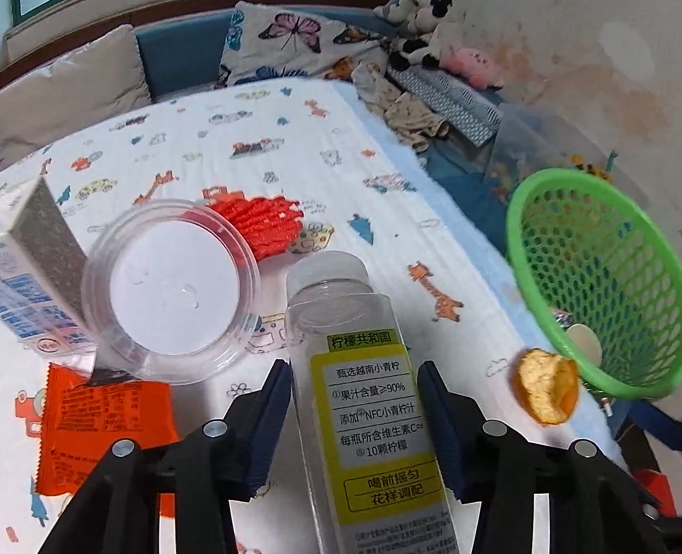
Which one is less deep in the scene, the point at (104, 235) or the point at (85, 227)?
point at (104, 235)
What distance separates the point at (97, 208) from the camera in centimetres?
23
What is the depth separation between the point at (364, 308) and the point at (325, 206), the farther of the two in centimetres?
14
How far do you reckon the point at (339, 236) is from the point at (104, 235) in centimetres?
16
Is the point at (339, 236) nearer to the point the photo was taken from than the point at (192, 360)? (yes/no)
no
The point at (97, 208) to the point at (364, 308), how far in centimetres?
27
